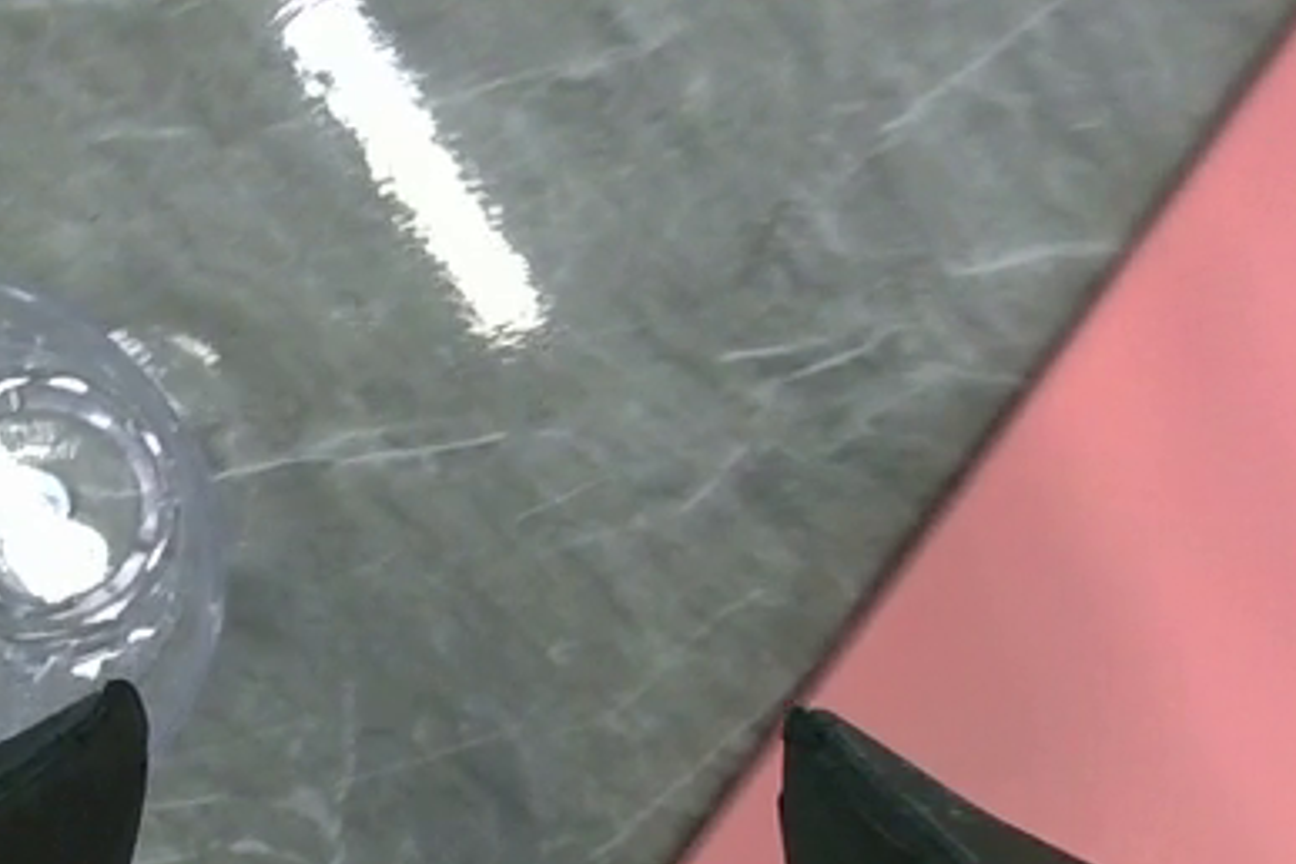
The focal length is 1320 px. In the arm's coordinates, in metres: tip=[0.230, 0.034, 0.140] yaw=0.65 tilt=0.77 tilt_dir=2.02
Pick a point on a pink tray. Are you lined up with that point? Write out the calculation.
Pink tray: pixel (1190, 631)
Going straight down, the gripper lands at: (368, 579)
Offset right in the picture: about 0.190 m
Offset up in the picture: about -0.014 m
Picture right, in the arm's axes = (cos(yaw), sin(yaw)) = (cos(0.65), sin(0.65)) = (0.796, 0.605)
Picture up, in the arm's axes = (-sin(yaw), cos(yaw)) = (-0.605, 0.796)
Move = offset right * picture right + offset up * picture up = 0.190 * (0.796, 0.605) + (-0.014) * (-0.605, 0.796) = (0.160, 0.104) m
Target = tip + move = (0.230, 0.034) + (0.160, 0.104) = (0.390, 0.138) m
Distance to move = sqrt(0.160^2 + 0.104^2) = 0.191 m
Lined up (within 0.02 m)? 0.191 >= 0.02, so no
